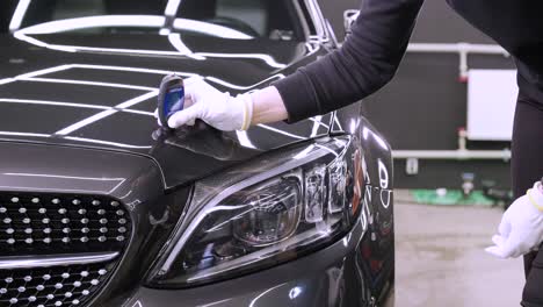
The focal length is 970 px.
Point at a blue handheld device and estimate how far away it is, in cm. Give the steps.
Location: (169, 98)
Edge pixels: (164, 126), (175, 75)
Size in the image = sqrt((175 - 164)**2 + (126 - 75)**2) = 52 px
Real size ~ 11.3 cm
Depth = focal length * real size / size in the image = 970 * 11.3 / 52 = 210.8 cm
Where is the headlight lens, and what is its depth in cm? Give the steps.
Location: (263, 215)
Edge pixels: (150, 280), (359, 152)
Size in the image = sqrt((359 - 150)**2 + (280 - 152)**2) = 245 px
Real size ~ 52.1 cm
Depth = focal length * real size / size in the image = 970 * 52.1 / 245 = 206.3 cm
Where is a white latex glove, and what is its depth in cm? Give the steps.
Location: (212, 107)
Edge pixels: (186, 104), (252, 114)
Size in the image = sqrt((252 - 186)**2 + (114 - 104)**2) = 67 px
Real size ~ 14.5 cm
Depth = focal length * real size / size in the image = 970 * 14.5 / 67 = 209.9 cm
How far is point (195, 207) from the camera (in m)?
2.023
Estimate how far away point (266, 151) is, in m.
2.134
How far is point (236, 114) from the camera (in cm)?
211.5
